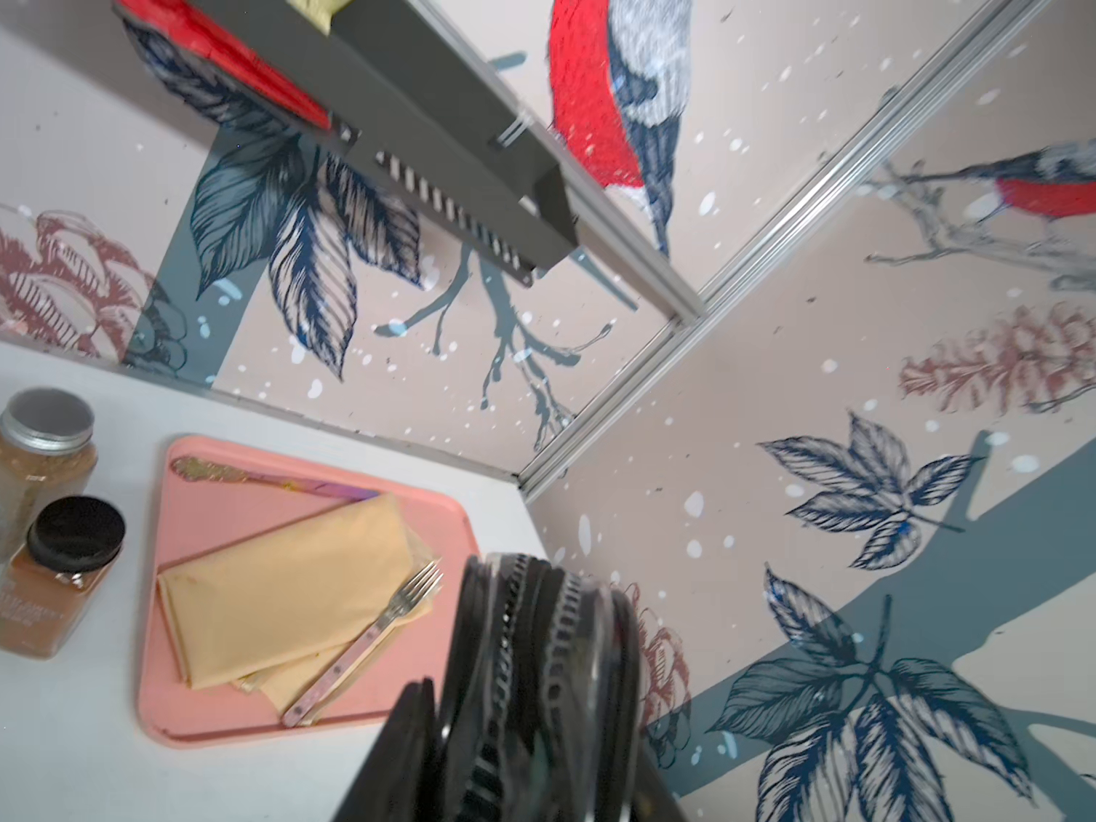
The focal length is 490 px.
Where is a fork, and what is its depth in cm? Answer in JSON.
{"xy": [425, 580], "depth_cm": 56.3}
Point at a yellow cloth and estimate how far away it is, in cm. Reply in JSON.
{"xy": [280, 598], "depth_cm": 44.1}
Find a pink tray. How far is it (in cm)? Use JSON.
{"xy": [212, 513], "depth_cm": 45.6}
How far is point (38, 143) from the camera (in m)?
0.390
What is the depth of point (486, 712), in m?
0.071
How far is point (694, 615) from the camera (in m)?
0.703
